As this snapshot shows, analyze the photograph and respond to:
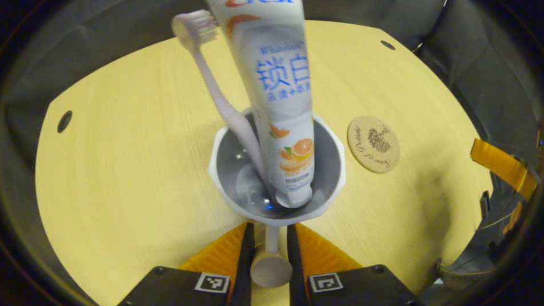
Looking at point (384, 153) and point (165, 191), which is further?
point (384, 153)

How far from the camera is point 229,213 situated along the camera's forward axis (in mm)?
188

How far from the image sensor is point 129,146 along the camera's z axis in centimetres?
20.0

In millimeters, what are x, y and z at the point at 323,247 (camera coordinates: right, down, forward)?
(34, 70, 103)

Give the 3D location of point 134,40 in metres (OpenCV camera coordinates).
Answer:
(-0.353, -0.331, 0.283)

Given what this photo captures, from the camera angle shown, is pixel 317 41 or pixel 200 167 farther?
pixel 317 41

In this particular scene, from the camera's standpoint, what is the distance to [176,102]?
9.49 inches

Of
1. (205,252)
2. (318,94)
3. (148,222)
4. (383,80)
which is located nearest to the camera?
(205,252)

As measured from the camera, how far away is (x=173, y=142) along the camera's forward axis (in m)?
0.214

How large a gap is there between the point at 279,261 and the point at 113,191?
9.04 inches

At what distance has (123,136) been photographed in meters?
0.206

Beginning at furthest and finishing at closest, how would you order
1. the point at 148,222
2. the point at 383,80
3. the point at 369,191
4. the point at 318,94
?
the point at 383,80 → the point at 318,94 → the point at 369,191 → the point at 148,222

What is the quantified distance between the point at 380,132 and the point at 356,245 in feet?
0.636

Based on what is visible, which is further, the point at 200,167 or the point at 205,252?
the point at 200,167

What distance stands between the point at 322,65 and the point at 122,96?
386mm

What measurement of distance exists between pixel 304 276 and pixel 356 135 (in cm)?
22.8

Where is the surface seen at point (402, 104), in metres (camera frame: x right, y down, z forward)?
(0.272, -0.113, 0.299)

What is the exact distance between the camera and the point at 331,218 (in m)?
0.197

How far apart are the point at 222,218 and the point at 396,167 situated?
0.258 m

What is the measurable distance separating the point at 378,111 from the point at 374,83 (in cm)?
8.8

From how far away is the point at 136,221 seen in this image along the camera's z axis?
163 millimetres

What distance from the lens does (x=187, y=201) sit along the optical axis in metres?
0.185

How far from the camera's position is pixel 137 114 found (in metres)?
0.224
